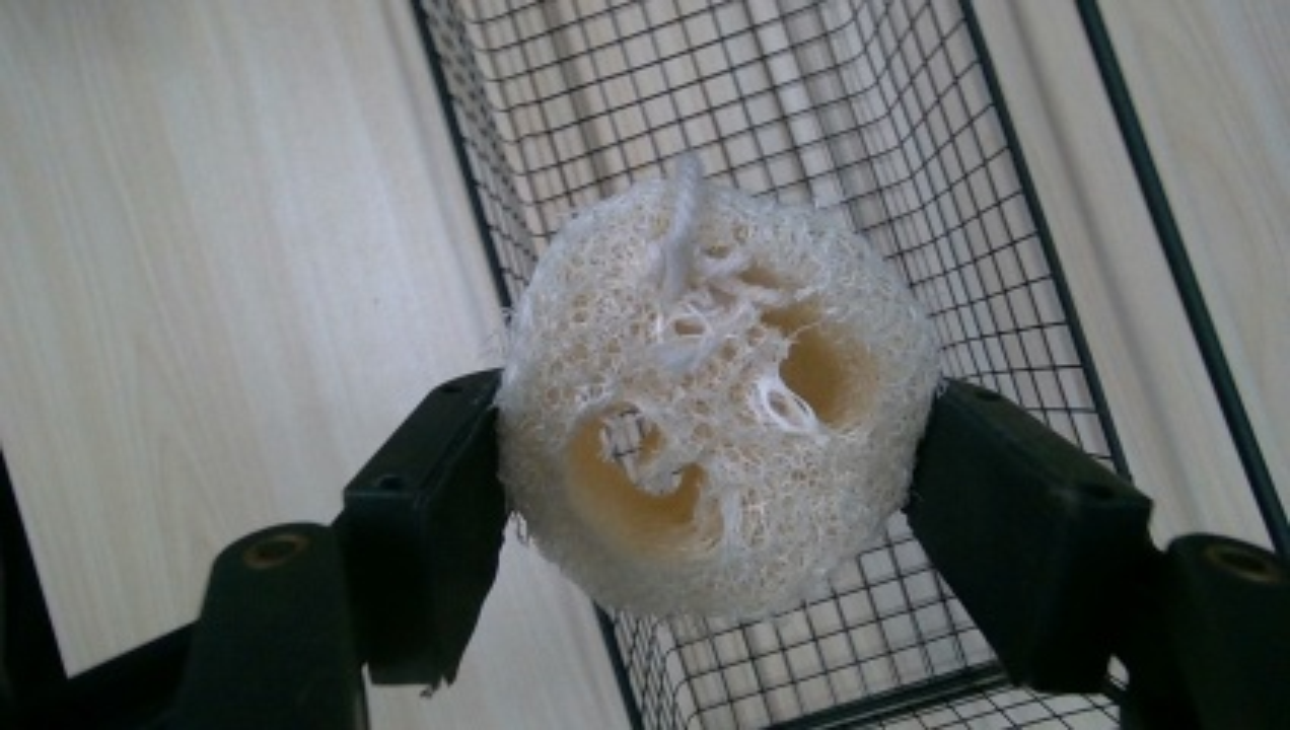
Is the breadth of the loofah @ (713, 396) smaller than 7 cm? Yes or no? Yes.
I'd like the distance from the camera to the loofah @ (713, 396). 7.5 cm.
